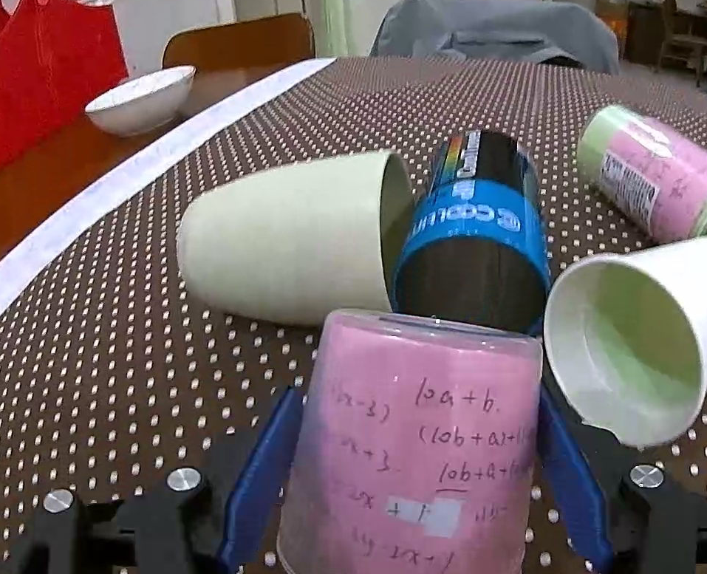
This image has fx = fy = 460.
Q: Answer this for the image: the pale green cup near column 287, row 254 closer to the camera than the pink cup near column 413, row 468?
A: No.
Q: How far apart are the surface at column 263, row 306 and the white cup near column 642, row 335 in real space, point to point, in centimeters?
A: ~16.4cm.
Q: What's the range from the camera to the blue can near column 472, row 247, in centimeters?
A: ~16.5cm.
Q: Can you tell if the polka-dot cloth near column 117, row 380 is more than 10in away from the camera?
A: No.
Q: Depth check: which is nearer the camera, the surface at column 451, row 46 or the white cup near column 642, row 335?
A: The white cup near column 642, row 335.
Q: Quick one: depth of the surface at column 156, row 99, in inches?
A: ~20.3in.
